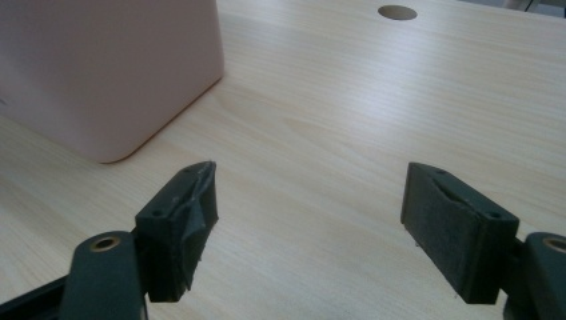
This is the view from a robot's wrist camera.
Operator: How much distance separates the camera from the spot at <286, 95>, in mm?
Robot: 261 millimeters
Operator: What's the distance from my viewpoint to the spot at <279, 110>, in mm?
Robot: 247 millimeters
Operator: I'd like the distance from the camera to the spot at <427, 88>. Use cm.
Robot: 26.8 centimeters
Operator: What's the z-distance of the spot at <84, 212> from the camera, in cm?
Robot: 18.2 centimeters
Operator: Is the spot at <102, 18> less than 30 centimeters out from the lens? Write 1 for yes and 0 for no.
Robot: 1
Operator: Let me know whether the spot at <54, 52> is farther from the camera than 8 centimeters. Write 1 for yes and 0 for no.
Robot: 1
